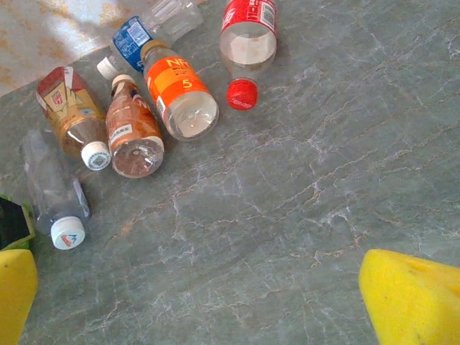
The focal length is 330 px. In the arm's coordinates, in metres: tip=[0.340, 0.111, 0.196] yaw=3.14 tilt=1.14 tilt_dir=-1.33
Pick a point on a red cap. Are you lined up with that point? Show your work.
Red cap: at (242, 91)
Where the gripper would land, going straight down: (318, 328)
Error right in the image ≈ -0.020 m
Error up in the image ≈ 0.195 m
Image right, in the arm's axes = (cos(yaw), sin(yaw)) = (cos(3.14), sin(3.14)) = (-1.000, 0.002)
Image up, in the arm's axes = (-sin(yaw), cos(yaw)) = (-0.002, -1.000)
Move = error right × image right + error up × image up = -0.020 × (-1.000, 0.002) + 0.195 × (-0.002, -1.000) = (0.020, -0.195) m
Goal = tip + move = (0.340, 0.111) + (0.020, -0.195) = (0.360, -0.084) m
Length of the move = √(0.020² + (-0.195)²) = 0.196 m
Lined up (within 0.02 m)? 0.196 ≥ 0.02, so no
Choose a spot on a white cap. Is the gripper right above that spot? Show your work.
White cap: at (68, 234)
Where the gripper would land, going straight down: (318, 328)
Error right in the image ≈ -0.219 m
Error up in the image ≈ 0.091 m
Image right, in the arm's axes = (cos(yaw), sin(yaw)) = (cos(3.14), sin(3.14)) = (-1.000, 0.002)
Image up, in the arm's axes = (-sin(yaw), cos(yaw)) = (-0.002, -1.000)
Move = error right × image right + error up × image up = -0.219 × (-1.000, 0.002) + 0.091 × (-0.002, -1.000) = (0.219, -0.091) m
Goal = tip + move = (0.340, 0.111) + (0.219, -0.091) = (0.559, 0.020) m
Length of the move = √(0.219² + (-0.091)²) = 0.237 m
Lined up (within 0.02 m)? 0.237 ≥ 0.02, so no
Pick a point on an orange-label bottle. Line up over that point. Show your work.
Orange-label bottle: at (172, 77)
Where the gripper would land, going straight down: (318, 328)
Error right in the image ≈ -0.089 m
Error up in the image ≈ 0.231 m
Image right, in the arm's axes = (cos(yaw), sin(yaw)) = (cos(3.14), sin(3.14)) = (-1.000, 0.002)
Image up, in the arm's axes = (-sin(yaw), cos(yaw)) = (-0.002, -1.000)
Move = error right × image right + error up × image up = -0.089 × (-1.000, 0.002) + 0.231 × (-0.002, -1.000) = (0.089, -0.231) m
Goal = tip + move = (0.340, 0.111) + (0.089, -0.231) = (0.429, -0.120) m
Length of the move = √(0.089² + (-0.231)²) = 0.248 m
Lined up already (within 0.02 m)? 0.248 ≥ 0.02, so no
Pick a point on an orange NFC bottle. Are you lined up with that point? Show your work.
Orange NFC bottle: at (188, 109)
Where the gripper would land, going straight down: (318, 328)
Error right in the image ≈ -0.077 m
Error up in the image ≈ 0.195 m
Image right, in the arm's axes = (cos(yaw), sin(yaw)) = (cos(3.14), sin(3.14)) = (-1.000, 0.002)
Image up, in the arm's axes = (-sin(yaw), cos(yaw)) = (-0.002, -1.000)
Move = error right × image right + error up × image up = -0.077 × (-1.000, 0.002) + 0.195 × (-0.002, -1.000) = (0.077, -0.195) m
Goal = tip + move = (0.340, 0.111) + (0.077, -0.195) = (0.417, -0.084) m
Length of the move = √(0.077² + (-0.195)²) = 0.210 m
Lined up (within 0.02 m)? 0.210 ≥ 0.02, so no
